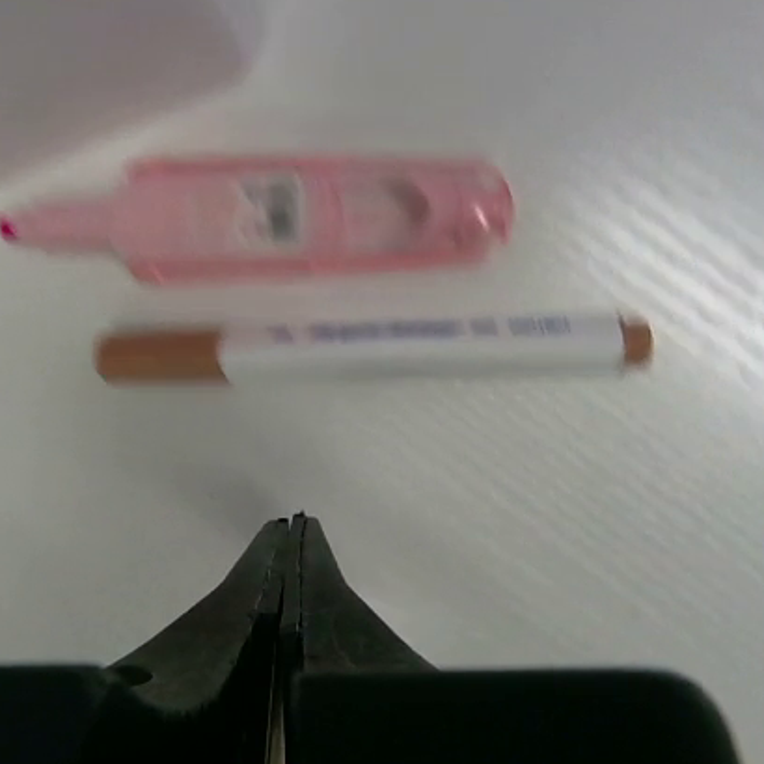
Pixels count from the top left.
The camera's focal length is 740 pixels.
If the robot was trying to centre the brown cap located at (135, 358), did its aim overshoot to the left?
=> no
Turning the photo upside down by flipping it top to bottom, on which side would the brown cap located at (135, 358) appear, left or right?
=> left
